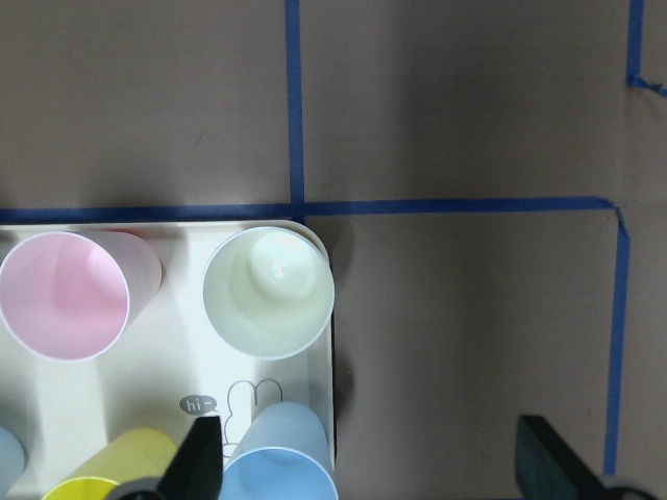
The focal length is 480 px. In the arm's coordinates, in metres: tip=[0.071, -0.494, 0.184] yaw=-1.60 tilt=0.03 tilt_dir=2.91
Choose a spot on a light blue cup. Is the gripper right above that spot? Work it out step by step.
Light blue cup: at (281, 458)
Going straight down, the gripper lands at: (354, 295)
Gap right in the image ≈ -0.054 m
Gap up in the image ≈ -0.112 m
Image right, in the arm's axes = (cos(yaw), sin(yaw)) = (cos(-1.60), sin(-1.60)) = (-0.029, -1.000)
Image up, in the arm's axes = (-sin(yaw), cos(yaw)) = (1.000, -0.029)
Move = gap right * image right + gap up * image up = -0.054 * (-0.029, -1.000) + (-0.112) * (1.000, -0.029) = (-0.110, 0.057) m
New position = tip + move = (0.071, -0.494) + (-0.110, 0.057) = (-0.039, -0.437) m
Length of the move = sqrt((-0.110)^2 + 0.057^2) = 0.124 m
Lined up (within 0.02 m)? 0.124 >= 0.02, so no
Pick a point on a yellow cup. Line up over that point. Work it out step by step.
Yellow cup: at (142, 452)
Going straight down, the gripper lands at: (354, 295)
Gap right in the image ≈ -0.148 m
Gap up in the image ≈ -0.101 m
Image right, in the arm's axes = (cos(yaw), sin(yaw)) = (cos(-1.60), sin(-1.60)) = (-0.029, -1.000)
Image up, in the arm's axes = (-sin(yaw), cos(yaw)) = (1.000, -0.029)
Move = gap right * image right + gap up * image up = -0.148 * (-0.029, -1.000) + (-0.101) * (1.000, -0.029) = (-0.097, 0.151) m
New position = tip + move = (0.071, -0.494) + (-0.097, 0.151) = (-0.026, -0.343) m
Length of the move = sqrt((-0.097)^2 + 0.151^2) = 0.179 m
Lined up already (within 0.02 m)? 0.179 >= 0.02, so no
